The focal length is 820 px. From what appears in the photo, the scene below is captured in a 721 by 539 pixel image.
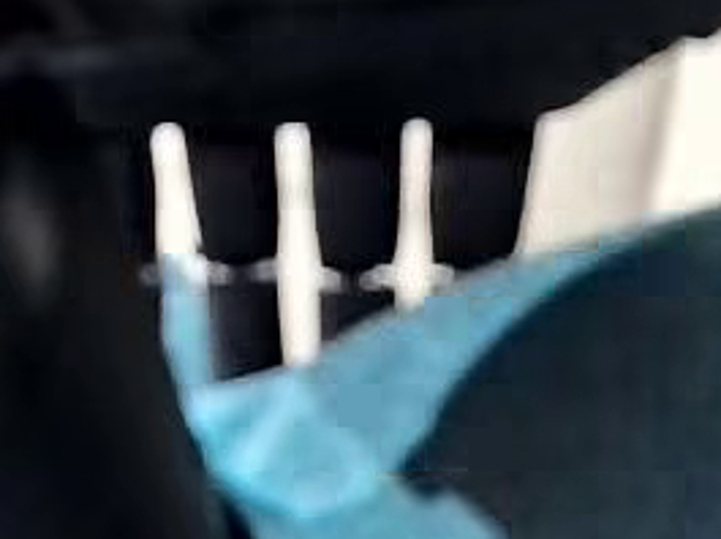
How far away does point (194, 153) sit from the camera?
0.15 metres

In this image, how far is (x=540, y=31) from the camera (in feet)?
0.21

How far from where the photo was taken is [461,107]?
77 millimetres

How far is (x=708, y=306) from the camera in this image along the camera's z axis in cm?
9.2

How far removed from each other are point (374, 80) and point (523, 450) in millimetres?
46

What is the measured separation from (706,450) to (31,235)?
6.5cm

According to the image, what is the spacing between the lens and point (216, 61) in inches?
2.59

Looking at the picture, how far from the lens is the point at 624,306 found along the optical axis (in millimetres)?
100

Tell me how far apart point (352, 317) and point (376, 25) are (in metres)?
0.09

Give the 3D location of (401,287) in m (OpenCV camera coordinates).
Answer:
(0.007, 0.003, 0.152)

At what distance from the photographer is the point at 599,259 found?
0.355 ft

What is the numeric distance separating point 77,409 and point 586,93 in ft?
0.17

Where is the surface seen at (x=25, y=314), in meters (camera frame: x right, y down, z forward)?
(-0.025, 0.003, 0.061)

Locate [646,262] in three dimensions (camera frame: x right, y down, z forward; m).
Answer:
(0.036, -0.001, 0.105)

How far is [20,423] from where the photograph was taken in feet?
0.20

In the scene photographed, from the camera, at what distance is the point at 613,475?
0.277ft

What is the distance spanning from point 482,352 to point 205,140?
0.07 m

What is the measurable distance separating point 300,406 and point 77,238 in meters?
0.06
